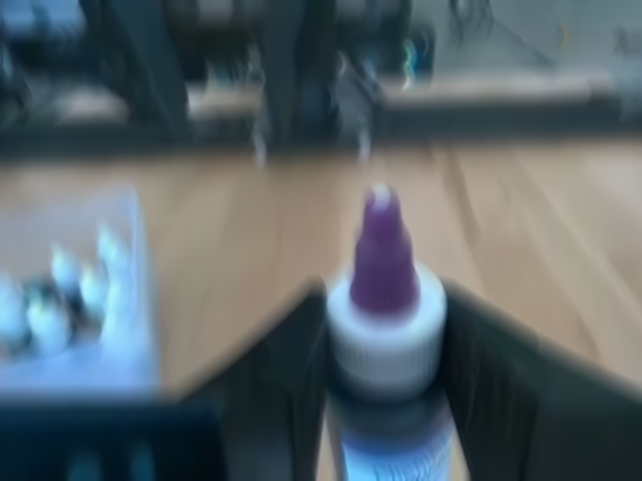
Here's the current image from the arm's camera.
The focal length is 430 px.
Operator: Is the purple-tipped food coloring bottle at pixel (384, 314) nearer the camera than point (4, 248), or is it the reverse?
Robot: the purple-tipped food coloring bottle at pixel (384, 314)
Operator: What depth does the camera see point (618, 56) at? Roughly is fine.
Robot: 126 inches
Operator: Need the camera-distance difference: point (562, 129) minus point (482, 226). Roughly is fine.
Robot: 4 inches
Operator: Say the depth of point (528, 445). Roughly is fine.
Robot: 2 inches
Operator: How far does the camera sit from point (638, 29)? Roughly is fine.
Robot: 134 inches
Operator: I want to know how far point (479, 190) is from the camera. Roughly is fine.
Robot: 15 inches
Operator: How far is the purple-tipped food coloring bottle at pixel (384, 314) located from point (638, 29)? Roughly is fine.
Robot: 180 inches
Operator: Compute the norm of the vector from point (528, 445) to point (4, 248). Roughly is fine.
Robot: 12 inches
